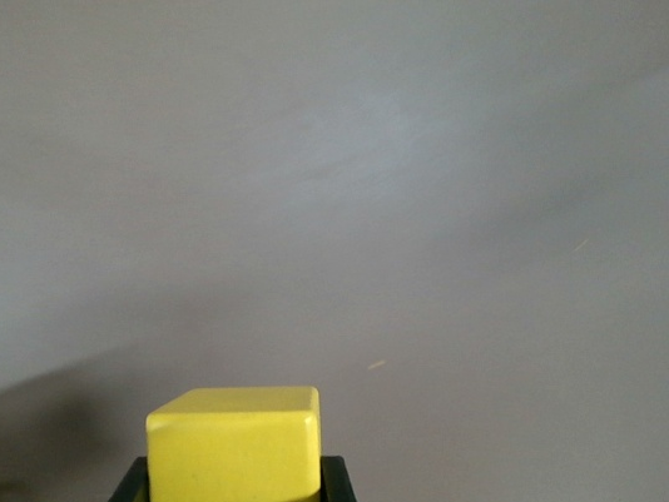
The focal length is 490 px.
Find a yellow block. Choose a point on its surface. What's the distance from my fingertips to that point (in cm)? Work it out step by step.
Where the fingertips would meet: pixel (239, 478), depth ≈ 16.4 cm
Yellow block: pixel (233, 451), depth ≈ 13.2 cm
Forward = object depth - fingertip depth = 13.2 - 16.4 = -3.2 cm
Right of the fingertips ≈ 0.1 cm
Down from the fingertips ≈ -1.9 cm
Straight-line distance = √(forward² + right² + down²) = √((-3.2)² + 0.1² + (-1.9)²) = 3.7 cm
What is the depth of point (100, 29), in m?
0.437
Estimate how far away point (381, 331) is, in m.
0.497
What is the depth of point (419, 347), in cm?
50.3
